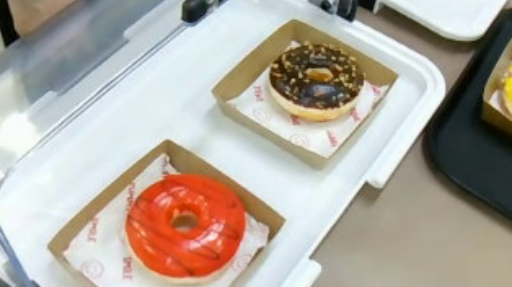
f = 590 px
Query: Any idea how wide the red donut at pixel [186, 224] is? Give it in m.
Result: About 0.088 m, judging by the image.
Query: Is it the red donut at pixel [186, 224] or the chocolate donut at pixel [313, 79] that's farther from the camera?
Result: The chocolate donut is farther.
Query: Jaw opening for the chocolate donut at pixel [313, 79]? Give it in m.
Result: 0.092 m
